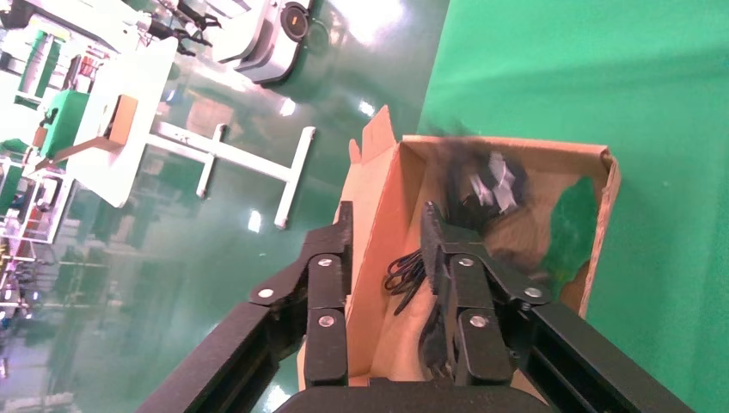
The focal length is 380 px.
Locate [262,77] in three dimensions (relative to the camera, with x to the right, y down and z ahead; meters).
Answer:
(-0.597, -0.779, 2.167)

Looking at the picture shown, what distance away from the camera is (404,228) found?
385 millimetres

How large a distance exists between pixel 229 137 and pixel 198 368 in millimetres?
2472

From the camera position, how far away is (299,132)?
6.264 ft

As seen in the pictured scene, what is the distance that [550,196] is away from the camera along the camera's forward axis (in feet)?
0.991

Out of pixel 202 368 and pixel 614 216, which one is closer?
pixel 202 368

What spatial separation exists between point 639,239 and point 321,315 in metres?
0.261

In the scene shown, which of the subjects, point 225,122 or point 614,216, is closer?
point 614,216

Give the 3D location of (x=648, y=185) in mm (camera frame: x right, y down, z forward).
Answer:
(202, -18, 265)

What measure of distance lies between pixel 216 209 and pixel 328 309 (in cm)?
231.5

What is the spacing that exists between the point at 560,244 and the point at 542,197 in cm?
4.1

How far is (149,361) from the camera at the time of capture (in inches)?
91.08

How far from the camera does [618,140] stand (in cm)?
28.3

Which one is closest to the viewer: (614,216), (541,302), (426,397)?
(426,397)

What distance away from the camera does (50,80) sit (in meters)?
3.804

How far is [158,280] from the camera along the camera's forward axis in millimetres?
2508

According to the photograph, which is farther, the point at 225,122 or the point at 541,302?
the point at 225,122

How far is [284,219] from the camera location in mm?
1808

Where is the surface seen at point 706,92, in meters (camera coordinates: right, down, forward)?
(0.236, -0.082, 0.257)

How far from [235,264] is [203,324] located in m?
0.401

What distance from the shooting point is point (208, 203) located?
2315mm

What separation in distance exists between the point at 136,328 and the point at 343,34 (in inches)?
91.39

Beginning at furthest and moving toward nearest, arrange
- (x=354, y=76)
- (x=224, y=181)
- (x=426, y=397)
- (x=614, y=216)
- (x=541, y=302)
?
(x=224, y=181), (x=354, y=76), (x=614, y=216), (x=541, y=302), (x=426, y=397)
